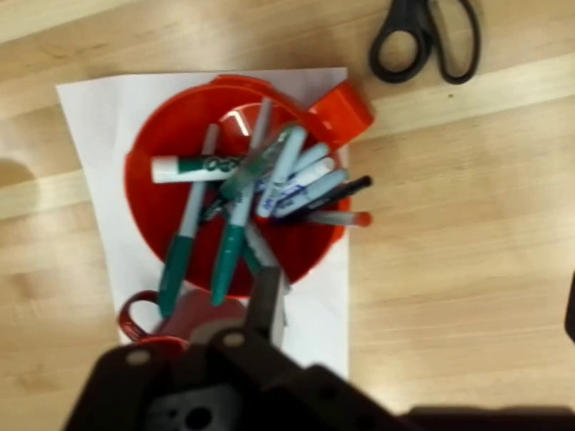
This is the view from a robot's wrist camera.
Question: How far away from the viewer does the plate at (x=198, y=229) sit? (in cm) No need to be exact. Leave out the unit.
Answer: 38

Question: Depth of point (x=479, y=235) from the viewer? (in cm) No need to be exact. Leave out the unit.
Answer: 38

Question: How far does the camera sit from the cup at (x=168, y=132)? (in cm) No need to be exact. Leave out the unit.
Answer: 36

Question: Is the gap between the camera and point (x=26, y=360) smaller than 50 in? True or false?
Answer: true

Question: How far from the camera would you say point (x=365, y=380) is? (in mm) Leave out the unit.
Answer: 455

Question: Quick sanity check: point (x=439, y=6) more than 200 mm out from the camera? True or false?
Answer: true

